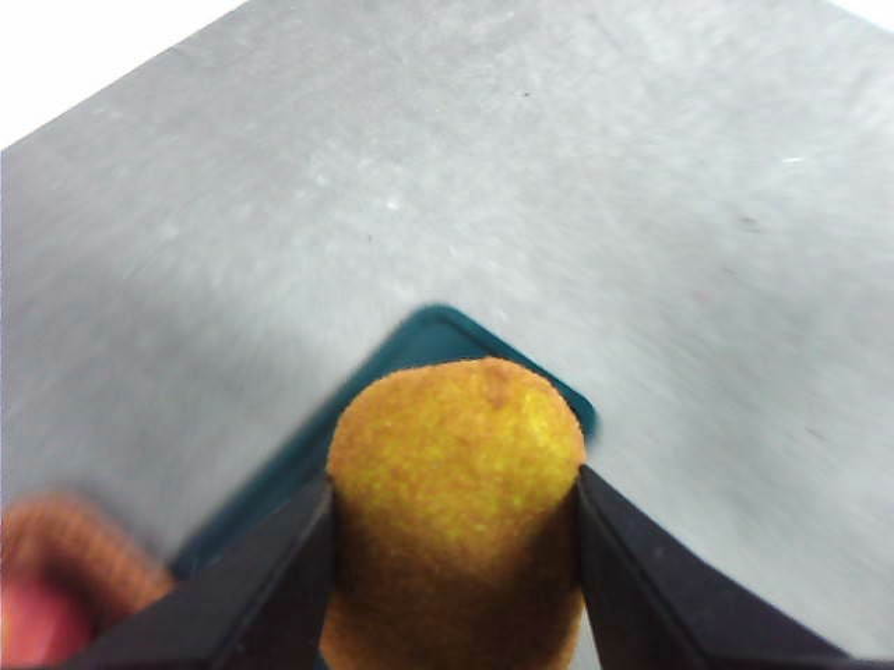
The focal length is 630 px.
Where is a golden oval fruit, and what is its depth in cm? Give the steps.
Location: (457, 461)
Edge pixels: (341, 513), (566, 513)
Size in pixels = 566 − 341 = 225 px
Actual size ≈ 3.9 cm
Depth = focal length × actual size / size in pixels = 630 × 3.9 / 225 = 10.9 cm
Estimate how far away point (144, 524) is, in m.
0.401
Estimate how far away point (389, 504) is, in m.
0.105
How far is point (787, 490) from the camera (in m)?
0.448
